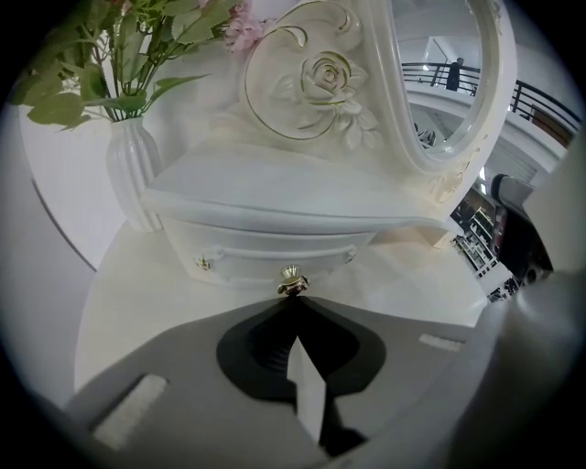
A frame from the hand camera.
### How far into the scene is the spot at x=309, y=137, counting from the camera?
[A] 0.071 metres [B] 0.151 metres
[B] 0.151 metres

### Quick sanity check: the spot at x=273, y=113 more than 0.07 metres out from the camera?
[A] No [B] Yes
[B] Yes

### Looking at this photo, what's the depth of the spot at x=306, y=226?
[A] 0.074 metres [B] 0.045 metres
[A] 0.074 metres

### The spot at x=394, y=169 and the spot at x=309, y=137: distance?
[A] 0.379 metres [B] 0.180 metres [C] 0.085 metres [D] 0.799 metres
[B] 0.180 metres

### Let me know the depth of the spot at x=320, y=230.
[A] 0.171 metres [B] 0.038 metres [C] 0.081 metres [D] 0.018 metres
[C] 0.081 metres

### Depth to the spot at x=236, y=143, please.
[A] 0.216 metres [B] 0.137 metres
[B] 0.137 metres

